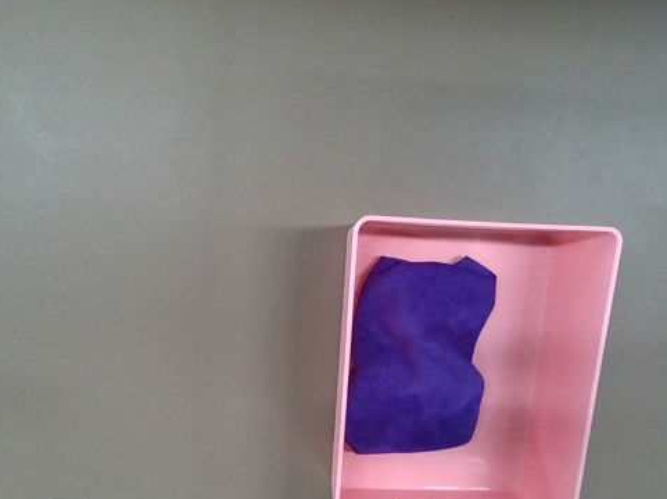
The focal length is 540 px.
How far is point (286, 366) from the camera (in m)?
0.592
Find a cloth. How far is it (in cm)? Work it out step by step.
Pixel: (423, 312)
Endpoints: (411, 451), (428, 262)
Size in the image = √((428 − 411)² + (451 − 262)²) = 190 px
True size ≈ 21.1 cm
Distance = focal length × true size / size in the image = 540 × 21.1 / 190 = 60.0 cm
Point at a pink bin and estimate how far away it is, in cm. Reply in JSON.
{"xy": [497, 492], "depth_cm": 62.7}
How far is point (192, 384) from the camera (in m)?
0.593
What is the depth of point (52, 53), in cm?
52.2
